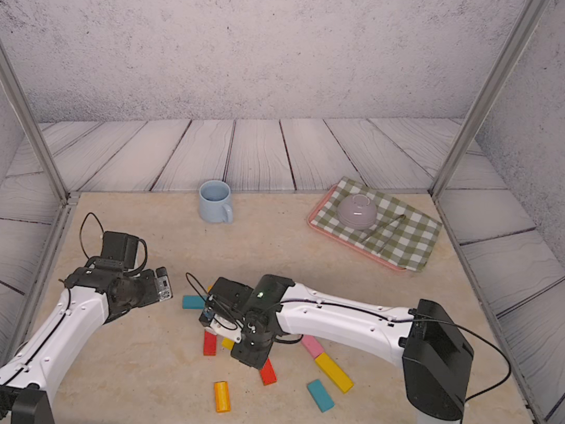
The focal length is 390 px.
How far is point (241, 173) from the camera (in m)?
1.22
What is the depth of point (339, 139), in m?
1.13
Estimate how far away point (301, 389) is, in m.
0.85
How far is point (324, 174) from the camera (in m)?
1.23
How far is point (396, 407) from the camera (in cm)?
83.1
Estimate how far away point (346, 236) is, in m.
1.11
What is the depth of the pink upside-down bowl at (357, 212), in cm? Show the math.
Actual size ~ 11.1 cm
Edge pixels: (343, 198), (371, 225)
Apparent size = sqrt((371 - 343)**2 + (225 - 198)**2) = 39 px
Depth = focal length * actual size / apparent size = 390 * 11.1 / 39 = 111.0 cm
